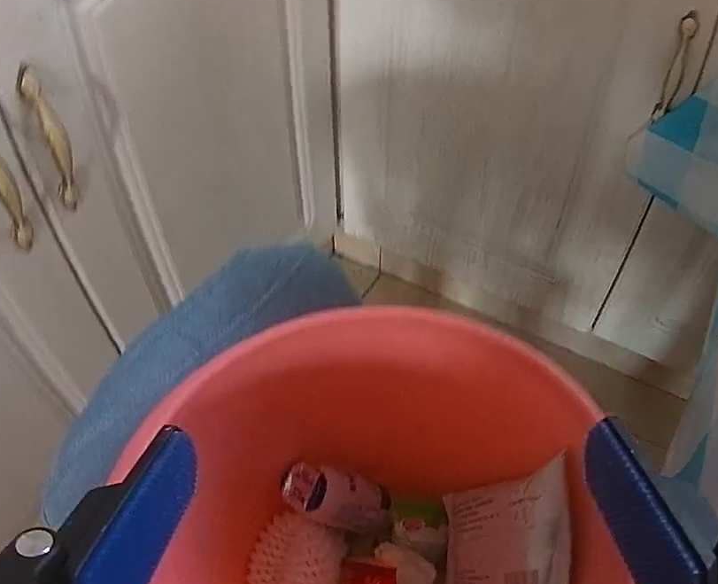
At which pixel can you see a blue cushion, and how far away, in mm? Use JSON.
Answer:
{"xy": [212, 315], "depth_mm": 298}

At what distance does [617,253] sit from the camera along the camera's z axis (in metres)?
0.619

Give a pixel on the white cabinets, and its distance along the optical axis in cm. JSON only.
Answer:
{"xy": [133, 76], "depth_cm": 40.3}

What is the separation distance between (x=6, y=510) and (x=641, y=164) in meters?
0.757

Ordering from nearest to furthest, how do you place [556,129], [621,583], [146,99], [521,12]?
1. [621,583]
2. [146,99]
3. [521,12]
4. [556,129]

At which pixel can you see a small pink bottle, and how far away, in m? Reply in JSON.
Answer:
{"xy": [332, 488], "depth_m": 0.326}

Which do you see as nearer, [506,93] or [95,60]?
[95,60]

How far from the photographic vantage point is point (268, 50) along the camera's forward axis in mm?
540

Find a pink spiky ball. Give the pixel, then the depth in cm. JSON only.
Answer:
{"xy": [288, 581], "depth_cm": 32.8}

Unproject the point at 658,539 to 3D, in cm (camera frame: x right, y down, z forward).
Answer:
(4.8, 4.0, 7.2)

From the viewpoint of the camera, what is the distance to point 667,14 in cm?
39.7

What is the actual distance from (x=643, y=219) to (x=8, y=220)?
2.088ft

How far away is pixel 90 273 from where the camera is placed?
0.454m

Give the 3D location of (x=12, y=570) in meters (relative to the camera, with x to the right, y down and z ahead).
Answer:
(-0.052, 0.041, 0.060)

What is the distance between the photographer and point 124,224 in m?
0.470

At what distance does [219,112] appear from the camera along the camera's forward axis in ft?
1.702

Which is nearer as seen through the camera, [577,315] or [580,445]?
[580,445]

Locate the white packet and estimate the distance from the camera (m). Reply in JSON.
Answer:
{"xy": [509, 555], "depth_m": 0.243}

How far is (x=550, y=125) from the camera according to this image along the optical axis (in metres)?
0.556

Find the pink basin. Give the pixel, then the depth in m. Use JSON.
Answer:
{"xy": [398, 377], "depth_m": 0.277}

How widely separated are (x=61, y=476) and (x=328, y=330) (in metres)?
0.166

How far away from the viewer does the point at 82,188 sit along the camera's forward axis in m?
0.408

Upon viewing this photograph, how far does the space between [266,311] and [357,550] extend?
0.595 feet
